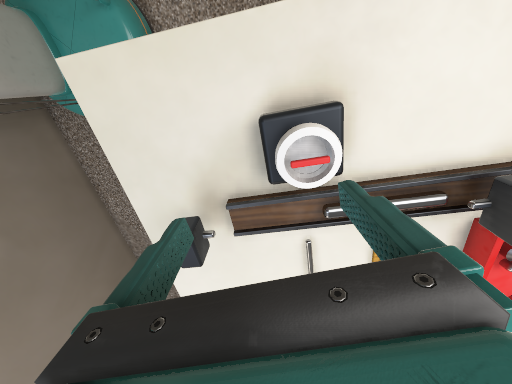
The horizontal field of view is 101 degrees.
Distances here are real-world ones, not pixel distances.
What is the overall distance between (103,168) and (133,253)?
0.692 metres

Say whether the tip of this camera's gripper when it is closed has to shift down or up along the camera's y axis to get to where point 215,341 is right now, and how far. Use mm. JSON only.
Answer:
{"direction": "down", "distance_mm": 22}

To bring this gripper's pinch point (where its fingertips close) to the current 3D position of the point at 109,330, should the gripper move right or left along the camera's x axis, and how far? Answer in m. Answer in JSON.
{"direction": "left", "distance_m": 0.047}

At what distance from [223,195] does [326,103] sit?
0.260m

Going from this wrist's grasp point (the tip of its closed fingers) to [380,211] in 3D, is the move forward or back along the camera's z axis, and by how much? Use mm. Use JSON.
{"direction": "back", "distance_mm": 52}

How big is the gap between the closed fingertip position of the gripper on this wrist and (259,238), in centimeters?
35.5

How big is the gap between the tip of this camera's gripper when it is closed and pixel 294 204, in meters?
0.283

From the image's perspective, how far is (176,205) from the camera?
0.464m

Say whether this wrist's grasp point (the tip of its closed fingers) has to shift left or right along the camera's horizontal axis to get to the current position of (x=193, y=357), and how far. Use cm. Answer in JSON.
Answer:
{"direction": "left", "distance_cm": 1.8}

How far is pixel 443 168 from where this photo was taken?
39.1cm

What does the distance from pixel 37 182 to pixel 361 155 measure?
4.686 feet

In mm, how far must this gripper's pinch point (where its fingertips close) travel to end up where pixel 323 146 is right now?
187

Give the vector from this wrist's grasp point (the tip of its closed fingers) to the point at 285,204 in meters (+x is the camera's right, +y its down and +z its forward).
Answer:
(0.056, 0.011, 0.274)

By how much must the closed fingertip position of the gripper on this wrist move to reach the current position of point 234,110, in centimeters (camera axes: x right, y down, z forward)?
(-4.1, -15.6, 21.2)

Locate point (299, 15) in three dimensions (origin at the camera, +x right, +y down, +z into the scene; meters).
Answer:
(0.062, -0.252, 0.299)

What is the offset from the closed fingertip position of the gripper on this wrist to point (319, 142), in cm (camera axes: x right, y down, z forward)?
(8.5, -8.4, 14.1)

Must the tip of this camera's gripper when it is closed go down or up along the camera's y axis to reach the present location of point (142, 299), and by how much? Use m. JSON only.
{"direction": "down", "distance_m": 0.035}

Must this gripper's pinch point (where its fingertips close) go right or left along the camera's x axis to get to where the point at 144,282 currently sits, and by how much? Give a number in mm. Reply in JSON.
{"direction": "left", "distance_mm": 57}

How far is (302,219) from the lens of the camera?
44.1 cm

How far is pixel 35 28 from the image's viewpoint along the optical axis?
0.752m
